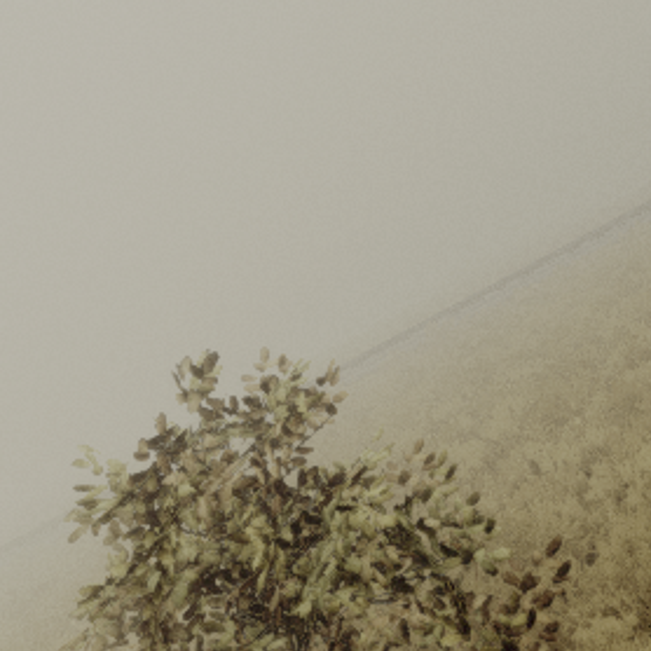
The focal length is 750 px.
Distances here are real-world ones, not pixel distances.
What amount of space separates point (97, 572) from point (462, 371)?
8765mm

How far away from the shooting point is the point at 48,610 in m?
16.2

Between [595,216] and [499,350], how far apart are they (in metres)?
30.7

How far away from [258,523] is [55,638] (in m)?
9.74

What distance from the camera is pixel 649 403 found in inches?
331

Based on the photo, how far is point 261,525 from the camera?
4331 millimetres

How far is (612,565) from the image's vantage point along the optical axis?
5.24 m

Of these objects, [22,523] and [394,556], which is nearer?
[394,556]

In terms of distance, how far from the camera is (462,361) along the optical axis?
18388 mm

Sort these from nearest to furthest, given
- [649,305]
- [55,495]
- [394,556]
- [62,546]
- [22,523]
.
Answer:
[394,556], [649,305], [62,546], [22,523], [55,495]

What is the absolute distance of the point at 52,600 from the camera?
1619cm

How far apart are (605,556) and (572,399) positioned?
15.9 ft

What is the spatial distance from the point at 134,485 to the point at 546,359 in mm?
9745

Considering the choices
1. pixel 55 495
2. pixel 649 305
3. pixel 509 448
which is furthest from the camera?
pixel 55 495

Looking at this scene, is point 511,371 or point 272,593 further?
point 511,371

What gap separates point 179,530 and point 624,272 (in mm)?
15065

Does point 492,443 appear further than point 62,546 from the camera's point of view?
No

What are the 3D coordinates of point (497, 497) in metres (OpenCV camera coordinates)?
(2.07, 2.02, 8.74)

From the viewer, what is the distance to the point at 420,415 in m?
14.5

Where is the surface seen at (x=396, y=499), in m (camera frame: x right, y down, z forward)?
(1.09, 2.50, 10.84)

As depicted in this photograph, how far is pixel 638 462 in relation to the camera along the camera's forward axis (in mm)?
6318

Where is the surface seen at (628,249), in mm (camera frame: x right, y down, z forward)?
(9431, -2353, 22099)

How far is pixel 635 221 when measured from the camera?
2651cm
